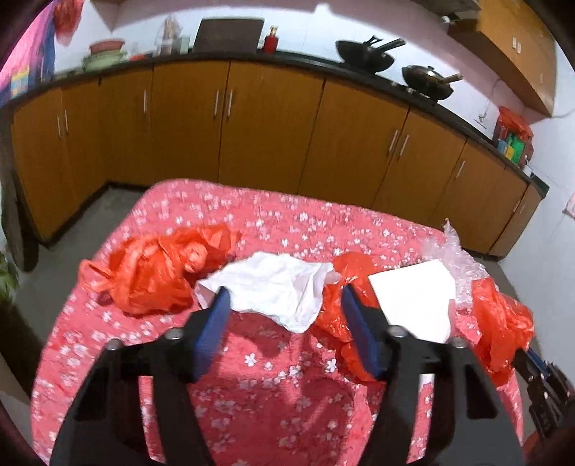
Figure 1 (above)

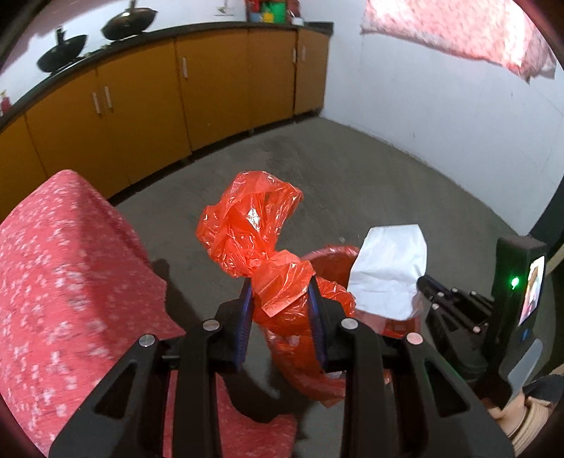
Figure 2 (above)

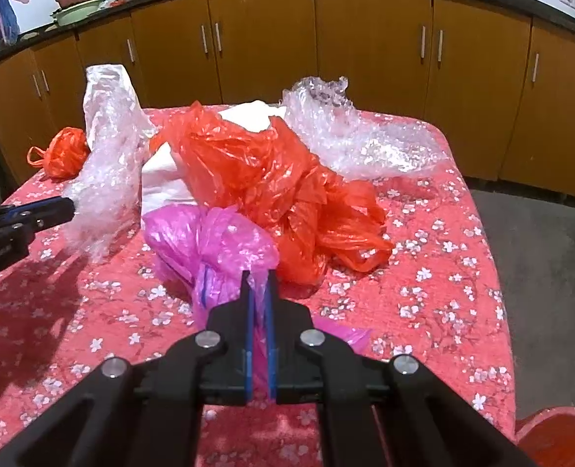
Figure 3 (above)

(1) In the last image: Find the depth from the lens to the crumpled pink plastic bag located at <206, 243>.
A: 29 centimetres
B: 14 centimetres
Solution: B
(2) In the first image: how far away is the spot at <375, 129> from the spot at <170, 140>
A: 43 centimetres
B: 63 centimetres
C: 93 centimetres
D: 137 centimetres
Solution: C
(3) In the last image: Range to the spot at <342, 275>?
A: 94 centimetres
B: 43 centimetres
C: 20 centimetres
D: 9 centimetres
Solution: C
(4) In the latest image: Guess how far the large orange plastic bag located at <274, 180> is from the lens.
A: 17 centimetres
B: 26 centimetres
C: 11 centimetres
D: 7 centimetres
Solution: A
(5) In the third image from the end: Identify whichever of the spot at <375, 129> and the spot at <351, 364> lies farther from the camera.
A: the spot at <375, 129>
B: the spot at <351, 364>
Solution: A
